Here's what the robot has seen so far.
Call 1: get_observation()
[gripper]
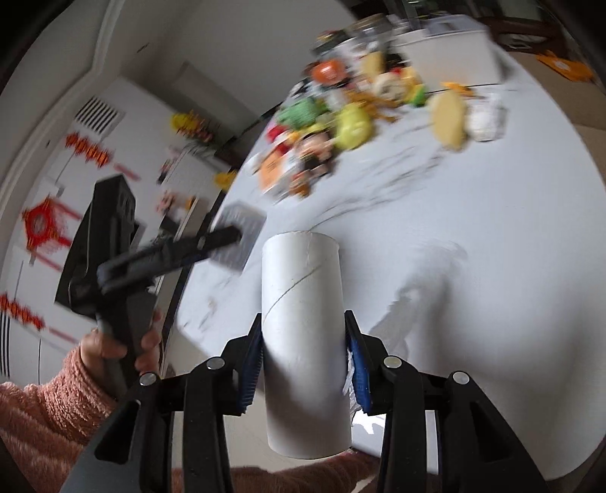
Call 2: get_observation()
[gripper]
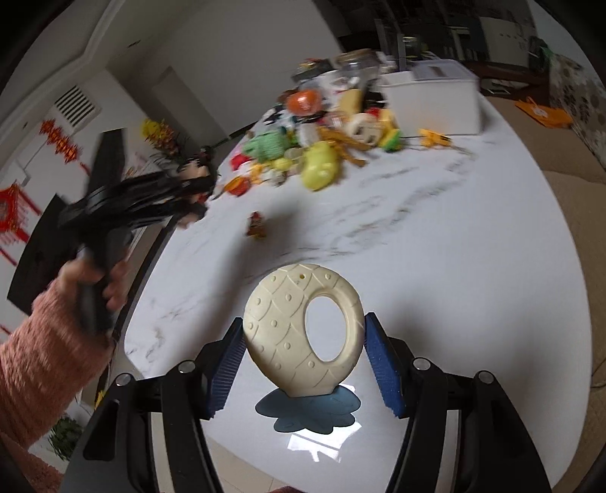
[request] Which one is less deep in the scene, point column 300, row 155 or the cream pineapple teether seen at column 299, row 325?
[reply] the cream pineapple teether seen at column 299, row 325
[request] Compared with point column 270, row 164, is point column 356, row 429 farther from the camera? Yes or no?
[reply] no
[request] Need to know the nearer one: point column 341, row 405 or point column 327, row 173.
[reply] point column 341, row 405
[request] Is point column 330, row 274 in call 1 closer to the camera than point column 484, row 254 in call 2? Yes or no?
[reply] yes
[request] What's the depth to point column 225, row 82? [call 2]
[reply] 261.2 centimetres
